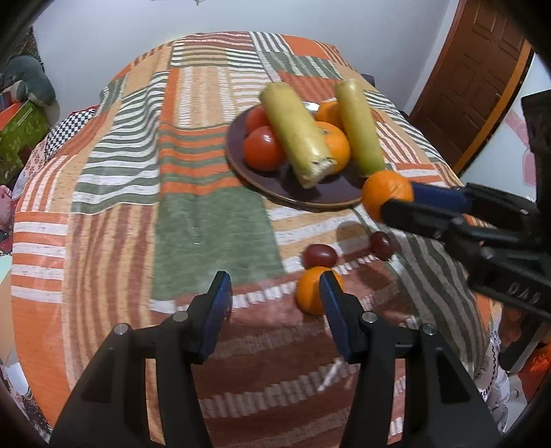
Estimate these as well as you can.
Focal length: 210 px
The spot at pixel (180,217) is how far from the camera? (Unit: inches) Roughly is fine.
7 in
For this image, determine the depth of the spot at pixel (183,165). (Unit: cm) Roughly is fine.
20 cm
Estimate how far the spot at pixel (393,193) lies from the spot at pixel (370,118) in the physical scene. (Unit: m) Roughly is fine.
0.12 m
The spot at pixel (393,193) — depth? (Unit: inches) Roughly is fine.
5 in
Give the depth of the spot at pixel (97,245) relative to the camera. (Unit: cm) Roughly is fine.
14 cm
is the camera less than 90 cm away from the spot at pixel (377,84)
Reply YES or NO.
NO
